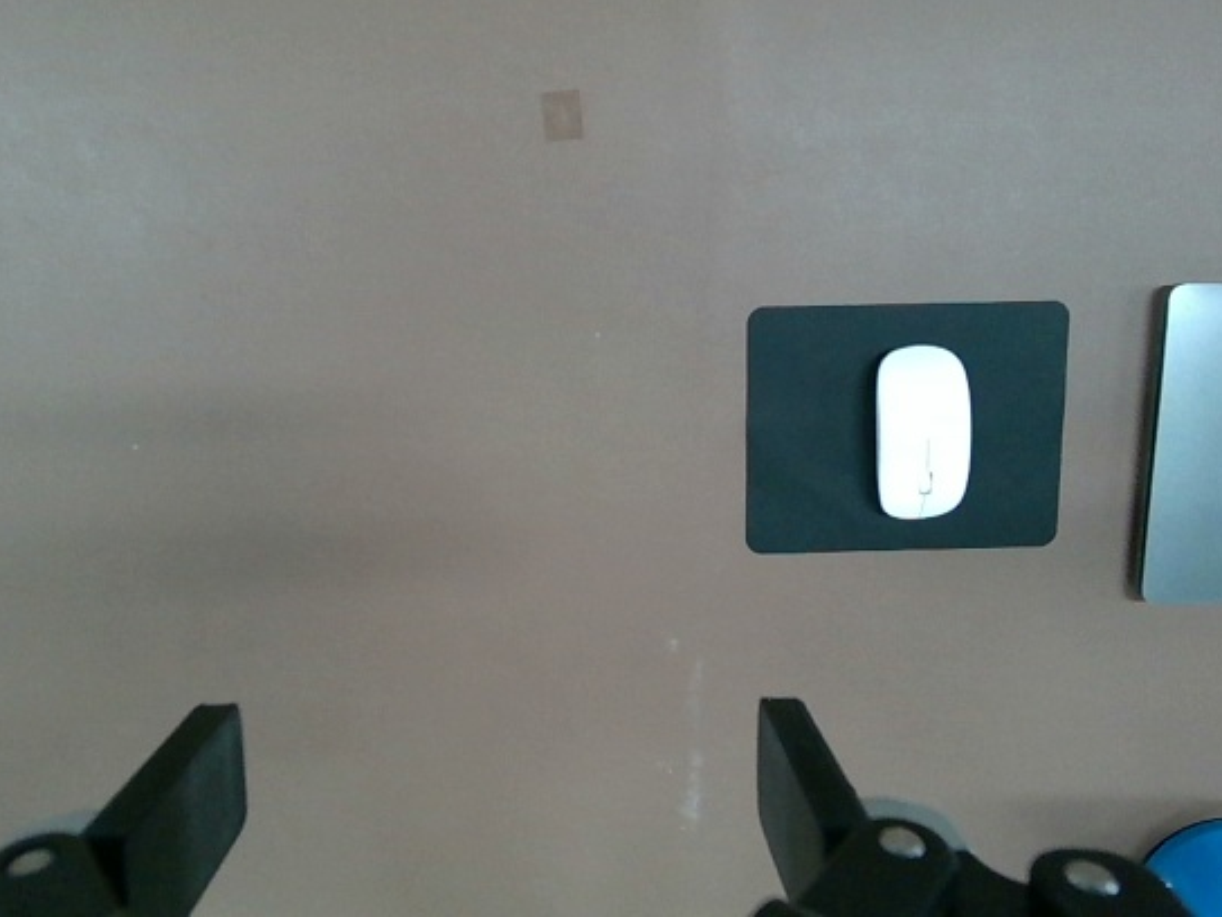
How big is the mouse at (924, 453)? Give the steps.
Real size ~ 11.0 cm
Opposite edges: (924, 344), (924, 518)
Apparent size = 518 - 344 = 174 px
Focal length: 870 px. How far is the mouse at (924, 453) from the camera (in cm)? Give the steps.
Distance from the camera = focal length * real size / apparent size = 870 * 11.0 / 174 = 55.0 cm
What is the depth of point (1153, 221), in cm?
54.1
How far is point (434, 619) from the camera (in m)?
0.58
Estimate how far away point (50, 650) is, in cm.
58.5
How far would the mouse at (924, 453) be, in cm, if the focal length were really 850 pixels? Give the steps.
Distance from the camera = focal length * real size / apparent size = 850 * 11.0 / 174 = 53.7 cm
